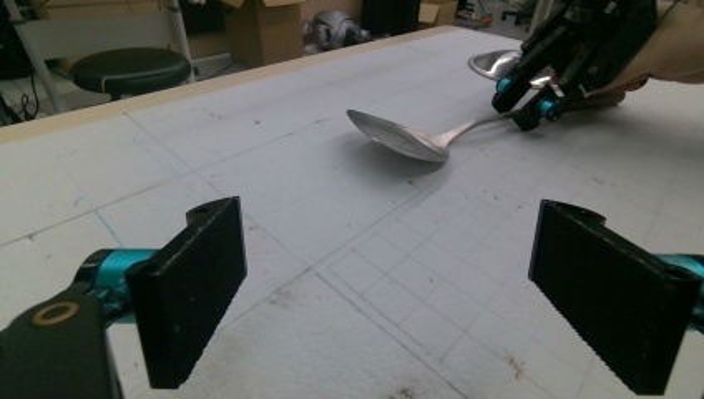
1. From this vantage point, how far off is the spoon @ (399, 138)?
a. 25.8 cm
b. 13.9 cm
a. 25.8 cm
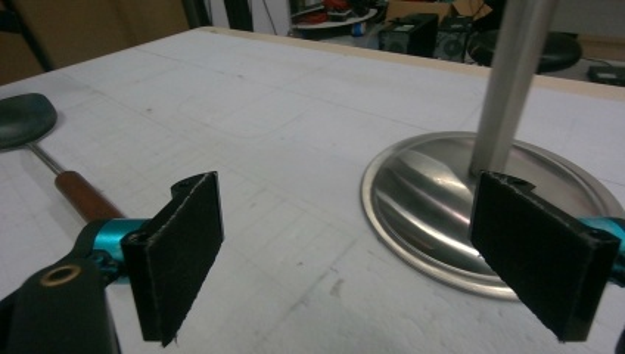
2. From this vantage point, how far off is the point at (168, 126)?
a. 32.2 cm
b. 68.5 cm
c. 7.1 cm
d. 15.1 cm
a. 32.2 cm
